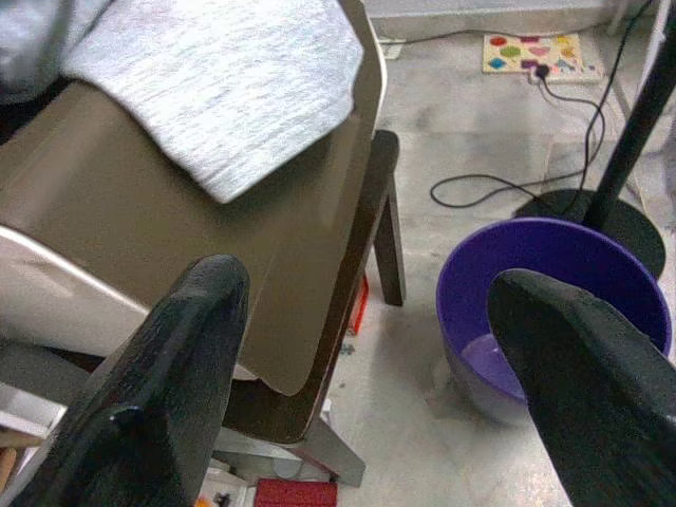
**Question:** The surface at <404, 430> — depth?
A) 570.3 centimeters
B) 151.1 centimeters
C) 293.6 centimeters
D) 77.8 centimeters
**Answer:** D) 77.8 centimeters

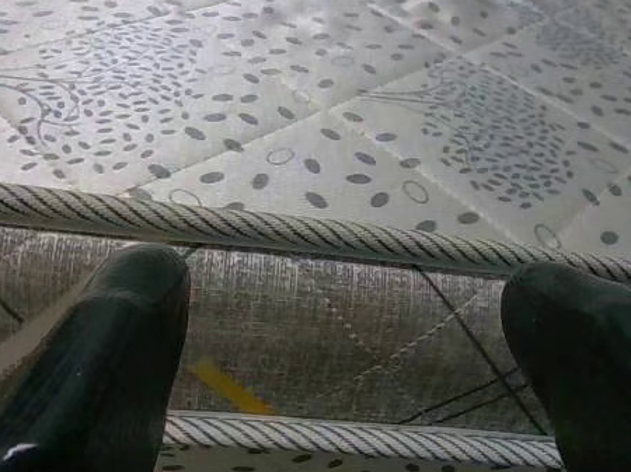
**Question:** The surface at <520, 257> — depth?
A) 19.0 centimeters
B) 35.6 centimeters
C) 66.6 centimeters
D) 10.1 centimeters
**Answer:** A) 19.0 centimeters

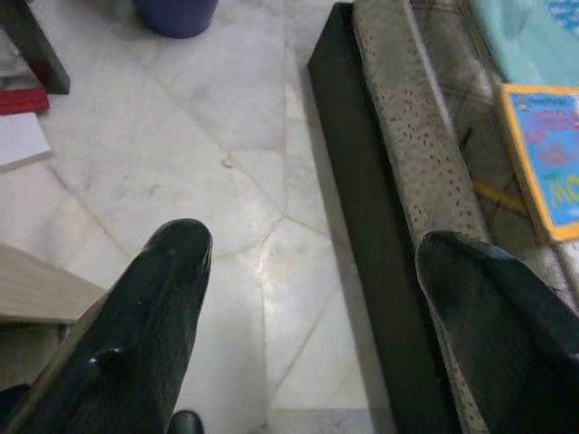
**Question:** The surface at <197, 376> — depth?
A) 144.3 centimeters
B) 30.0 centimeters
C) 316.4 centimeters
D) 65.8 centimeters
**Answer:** D) 65.8 centimeters

